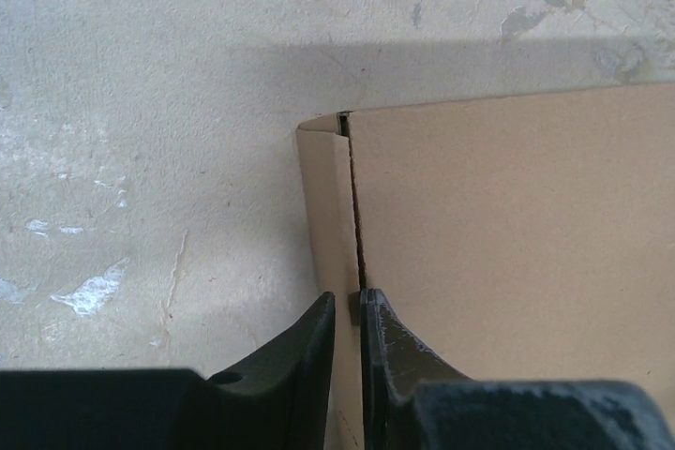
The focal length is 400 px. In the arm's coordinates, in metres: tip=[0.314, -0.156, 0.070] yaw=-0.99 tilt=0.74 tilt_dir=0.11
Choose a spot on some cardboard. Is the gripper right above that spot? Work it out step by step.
Cardboard: pixel (551, 206)
Spot straight below the gripper: (340, 282)
Error right in the image ≈ 0.091 m
Error up in the image ≈ 0.029 m
Image right, in the arm's axes = (cos(yaw), sin(yaw)) = (cos(-0.99), sin(-0.99)) = (0.549, -0.836)
Image up, in the arm's axes = (-sin(yaw), cos(yaw)) = (0.836, 0.549)
Move = error right × image right + error up × image up = 0.091 × (0.549, -0.836) + 0.029 × (0.836, 0.549) = (0.074, -0.060) m
New position = tip + move = (0.314, -0.156) + (0.074, -0.060) = (0.388, -0.216) m
Length of the move = √(0.074² + (-0.060)²) = 0.095 m
Lined up (within 0.02 m)? 0.095 ≥ 0.02, so no
